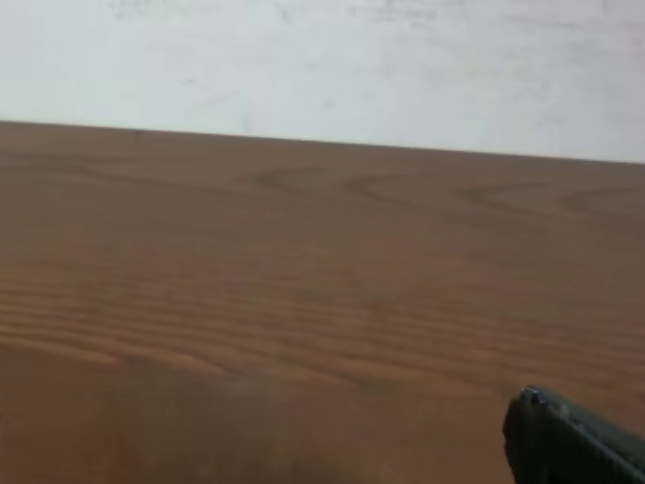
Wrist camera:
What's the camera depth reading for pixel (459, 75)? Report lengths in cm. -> 56.6
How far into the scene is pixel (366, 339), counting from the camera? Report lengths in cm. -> 35.5
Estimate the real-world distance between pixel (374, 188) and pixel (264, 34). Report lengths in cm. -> 18.7
